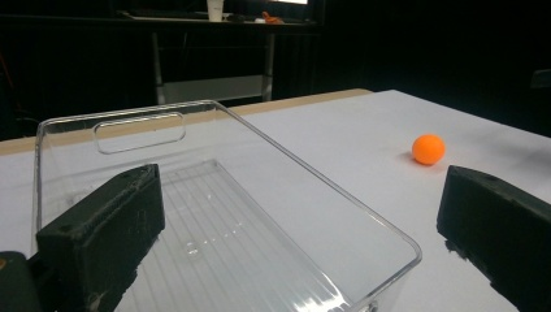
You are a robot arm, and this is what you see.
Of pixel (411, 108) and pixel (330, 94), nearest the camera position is pixel (411, 108).
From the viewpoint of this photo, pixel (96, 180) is 30.1 cm away.
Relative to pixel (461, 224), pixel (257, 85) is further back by 197.7 cm.
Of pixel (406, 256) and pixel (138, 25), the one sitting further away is pixel (138, 25).
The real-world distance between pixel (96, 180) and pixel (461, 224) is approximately 33.2 cm.
